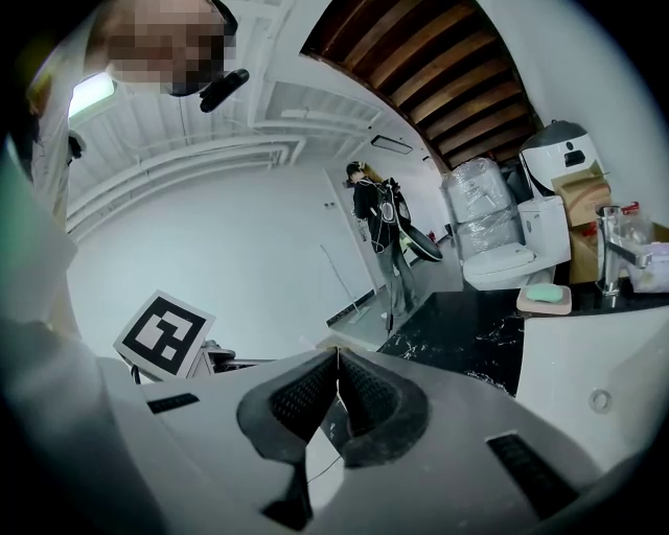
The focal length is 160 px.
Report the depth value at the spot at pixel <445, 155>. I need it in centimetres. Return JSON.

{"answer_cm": 164.4}

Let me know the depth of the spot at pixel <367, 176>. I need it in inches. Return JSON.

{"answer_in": 56.2}

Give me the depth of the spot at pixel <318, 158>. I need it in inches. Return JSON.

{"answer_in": 90.8}

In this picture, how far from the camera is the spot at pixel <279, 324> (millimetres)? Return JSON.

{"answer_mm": 1755}

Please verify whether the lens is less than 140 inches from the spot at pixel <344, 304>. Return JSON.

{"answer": true}

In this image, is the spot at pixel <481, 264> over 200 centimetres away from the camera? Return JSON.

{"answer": false}

